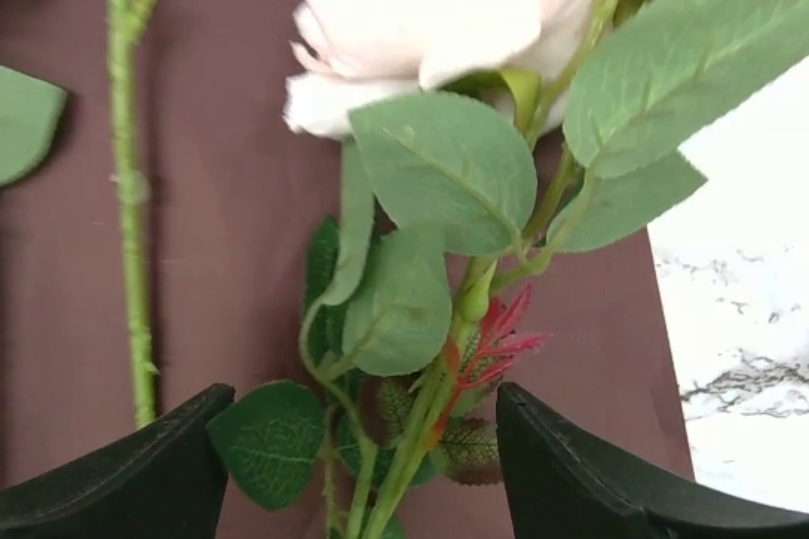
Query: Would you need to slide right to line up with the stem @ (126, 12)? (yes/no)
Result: no
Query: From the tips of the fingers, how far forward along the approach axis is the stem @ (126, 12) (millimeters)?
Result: 75
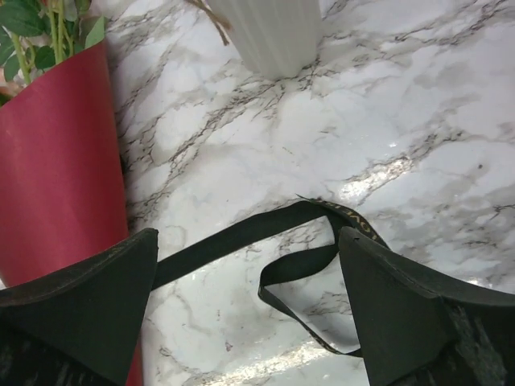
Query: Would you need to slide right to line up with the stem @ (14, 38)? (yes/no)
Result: no
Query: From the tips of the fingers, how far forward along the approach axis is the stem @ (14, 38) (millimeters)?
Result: 274
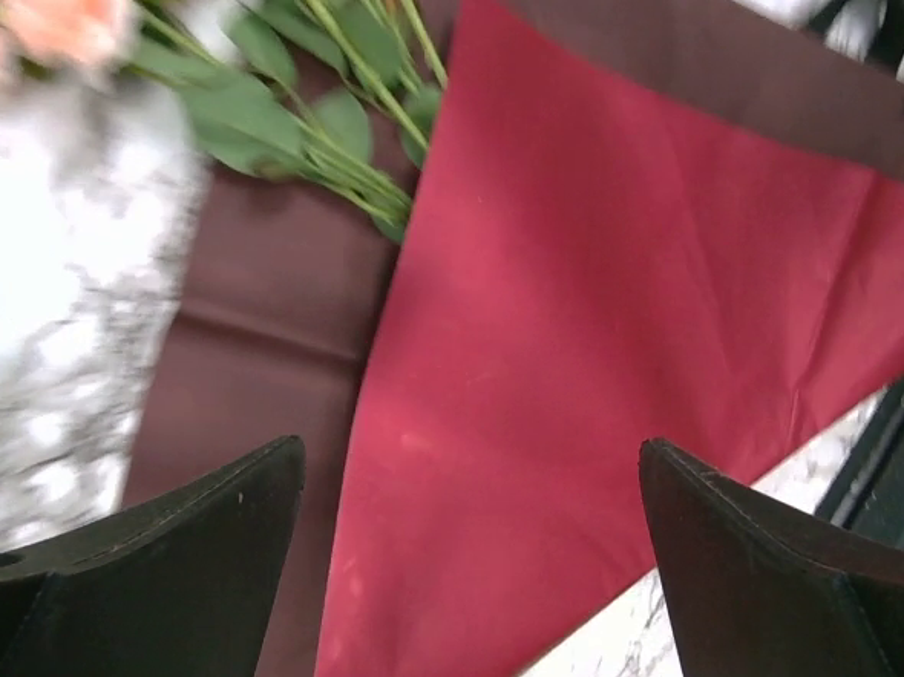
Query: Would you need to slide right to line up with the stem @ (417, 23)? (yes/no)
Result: no
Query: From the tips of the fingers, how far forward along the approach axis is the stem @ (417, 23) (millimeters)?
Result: 209
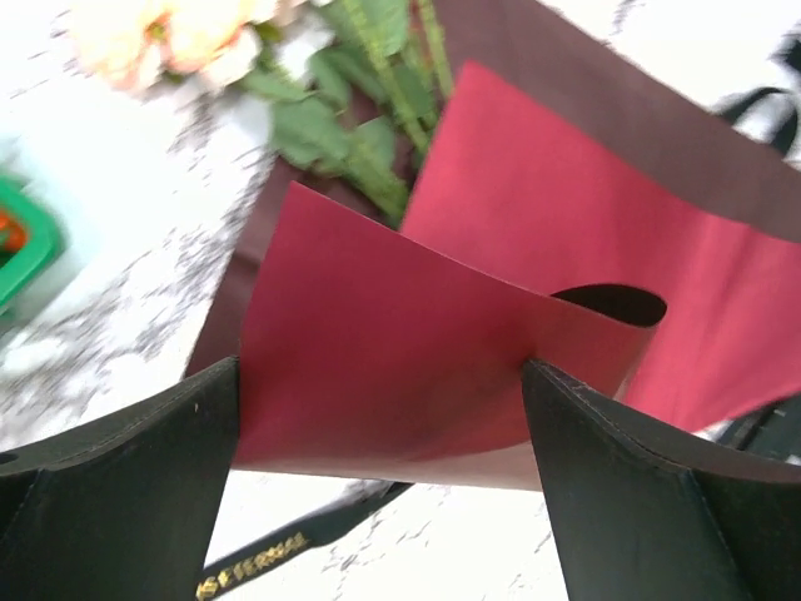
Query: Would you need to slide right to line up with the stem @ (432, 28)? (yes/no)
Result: yes
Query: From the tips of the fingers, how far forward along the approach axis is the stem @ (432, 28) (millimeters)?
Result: 233
